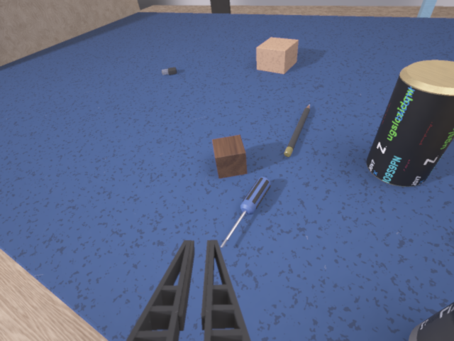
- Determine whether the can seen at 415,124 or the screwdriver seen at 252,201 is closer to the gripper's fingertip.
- the screwdriver
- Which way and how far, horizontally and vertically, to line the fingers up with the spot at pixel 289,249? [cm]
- right: 7.8 centimetres, then down: 8.8 centimetres
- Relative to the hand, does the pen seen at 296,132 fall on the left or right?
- right
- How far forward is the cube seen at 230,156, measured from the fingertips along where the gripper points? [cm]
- about 19.1 centimetres
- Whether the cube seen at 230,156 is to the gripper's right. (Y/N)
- Y
